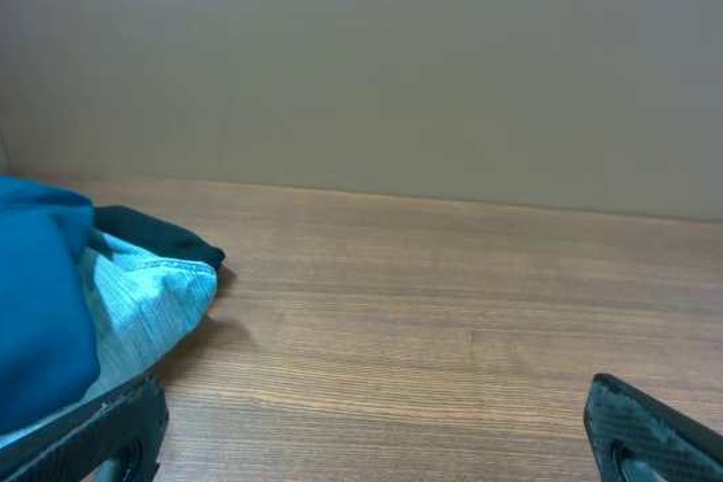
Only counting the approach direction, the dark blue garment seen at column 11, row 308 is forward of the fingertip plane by 11.8cm.
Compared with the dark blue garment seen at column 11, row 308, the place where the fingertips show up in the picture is lower.
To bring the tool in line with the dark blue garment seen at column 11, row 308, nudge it left.
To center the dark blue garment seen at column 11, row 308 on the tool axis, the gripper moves 19.5cm left and 6.0cm down.
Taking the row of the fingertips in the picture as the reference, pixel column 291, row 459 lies below it.
